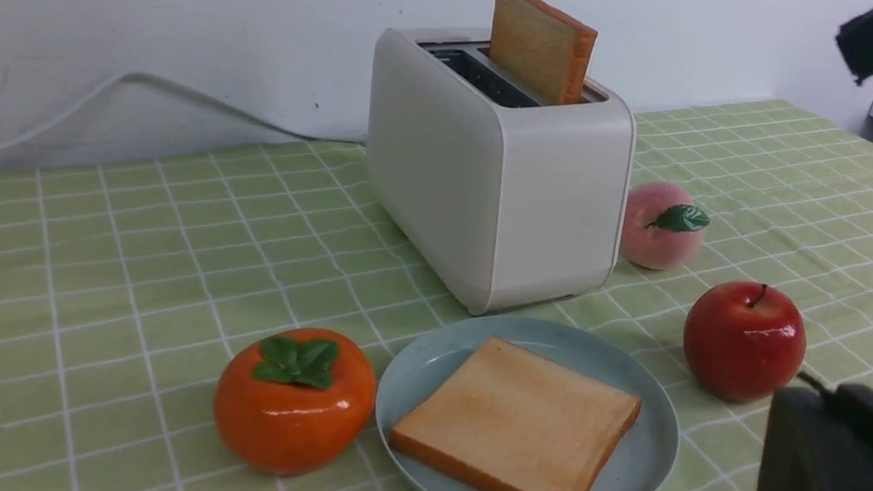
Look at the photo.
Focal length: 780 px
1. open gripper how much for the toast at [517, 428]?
10.8 cm
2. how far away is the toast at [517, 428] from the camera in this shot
45.6 cm
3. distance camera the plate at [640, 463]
47.4 cm
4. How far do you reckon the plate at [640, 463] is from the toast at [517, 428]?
8.1 cm
